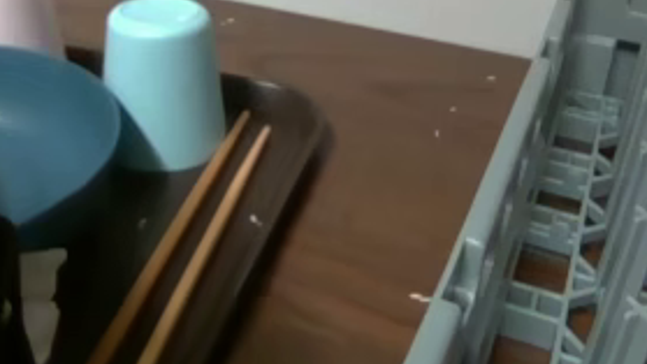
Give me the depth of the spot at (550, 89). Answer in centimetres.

38.3 cm

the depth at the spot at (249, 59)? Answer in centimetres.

57.1 cm

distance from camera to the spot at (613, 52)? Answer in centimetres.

48.5 cm

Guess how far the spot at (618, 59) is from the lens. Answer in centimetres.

48.6 cm

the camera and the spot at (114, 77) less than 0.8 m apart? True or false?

True

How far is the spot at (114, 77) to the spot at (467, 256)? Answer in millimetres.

250 mm

